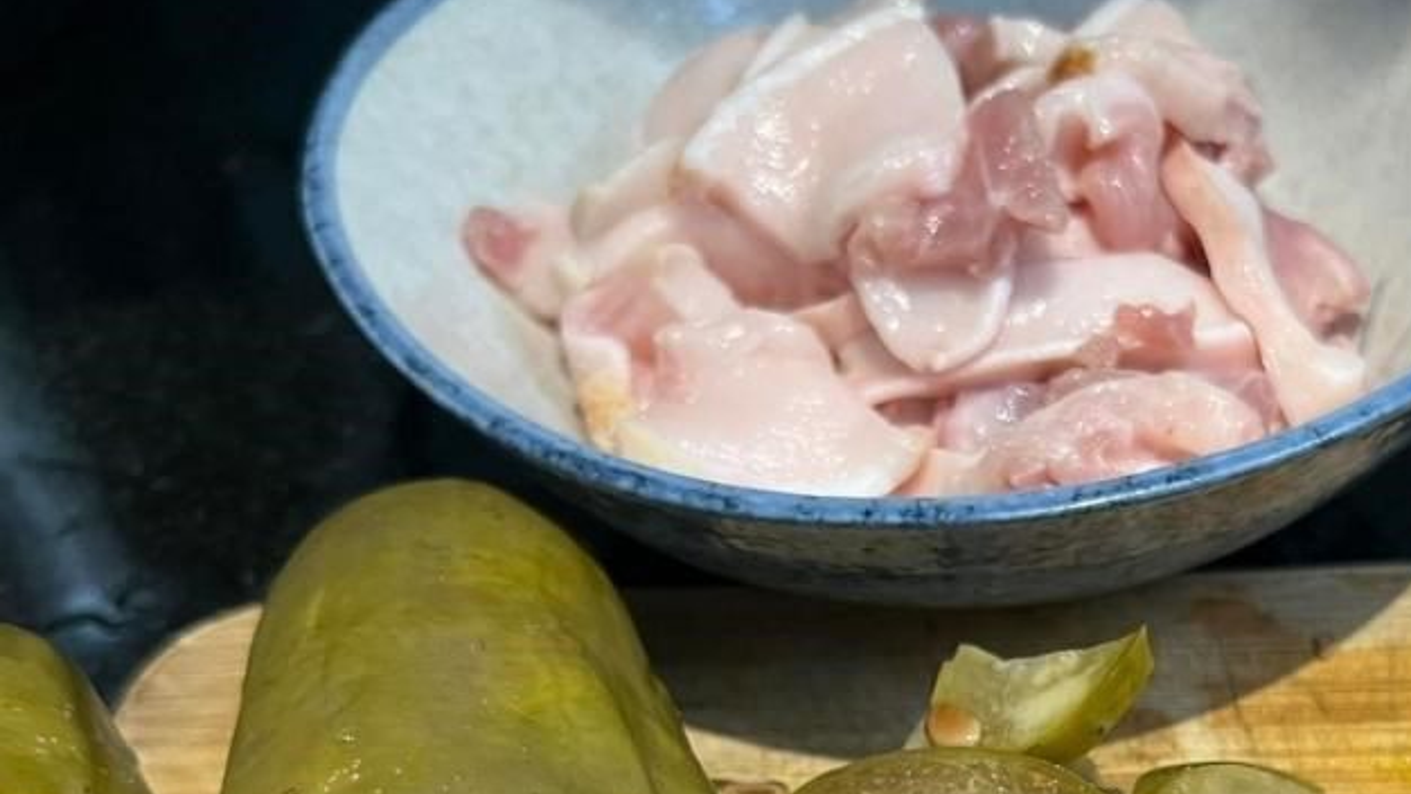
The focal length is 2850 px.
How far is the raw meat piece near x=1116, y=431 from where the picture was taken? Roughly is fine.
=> Close to 42cm.
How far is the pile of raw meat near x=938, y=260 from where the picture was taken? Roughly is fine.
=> Close to 44cm.
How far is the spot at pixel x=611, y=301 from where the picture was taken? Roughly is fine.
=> Close to 45cm.
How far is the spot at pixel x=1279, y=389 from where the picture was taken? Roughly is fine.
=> Close to 44cm.
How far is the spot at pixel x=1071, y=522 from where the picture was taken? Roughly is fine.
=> Close to 40cm.
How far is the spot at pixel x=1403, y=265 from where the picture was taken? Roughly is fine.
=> Close to 46cm.
